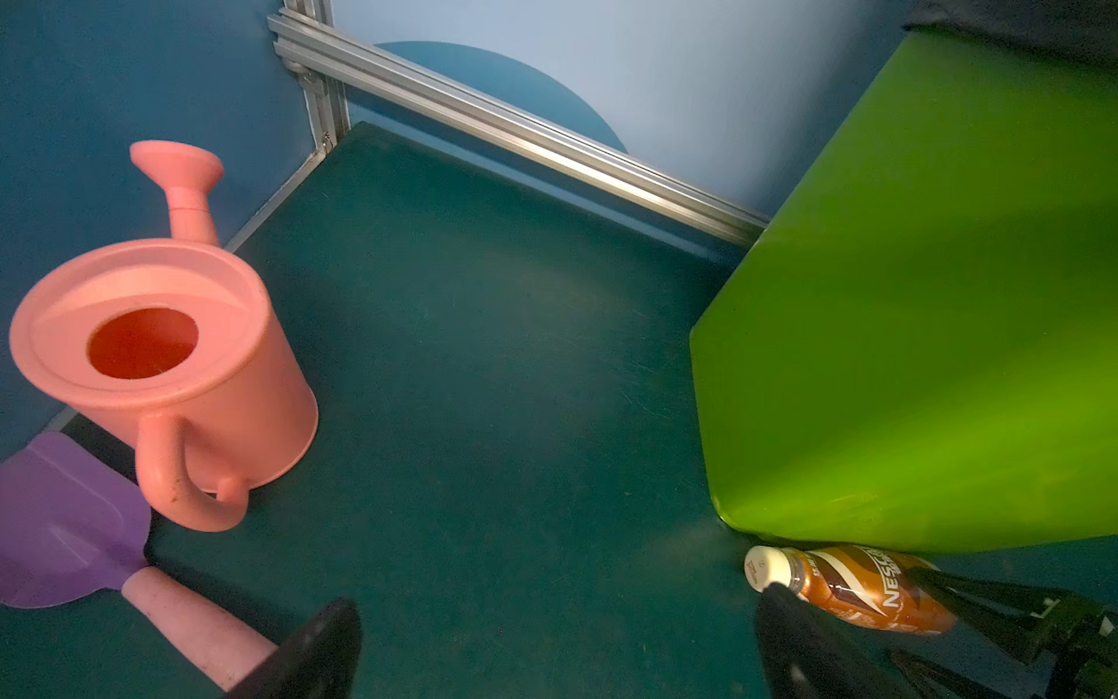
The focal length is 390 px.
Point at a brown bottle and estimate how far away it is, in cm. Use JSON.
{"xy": [852, 581], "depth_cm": 30.1}
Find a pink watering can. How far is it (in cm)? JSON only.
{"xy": [149, 338], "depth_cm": 20.0}
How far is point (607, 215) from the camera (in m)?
0.513
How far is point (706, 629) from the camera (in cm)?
30.4
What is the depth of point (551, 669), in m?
0.263
